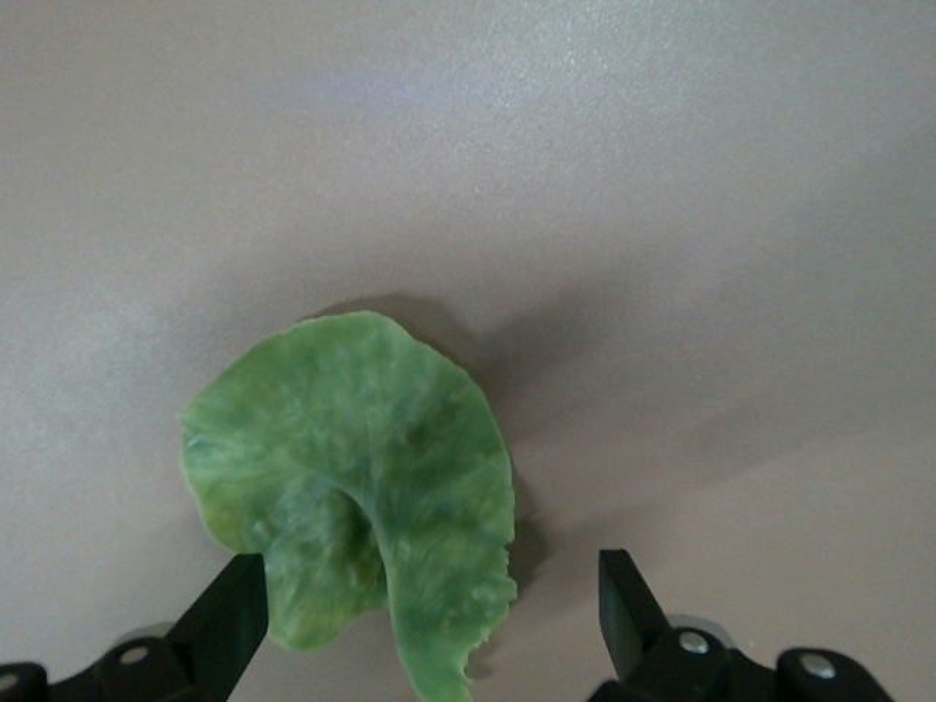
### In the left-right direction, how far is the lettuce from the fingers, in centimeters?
2.6 left

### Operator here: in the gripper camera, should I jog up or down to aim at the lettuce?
up

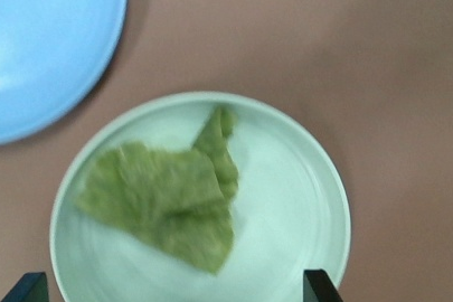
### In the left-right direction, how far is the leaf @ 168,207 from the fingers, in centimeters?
1.2 left

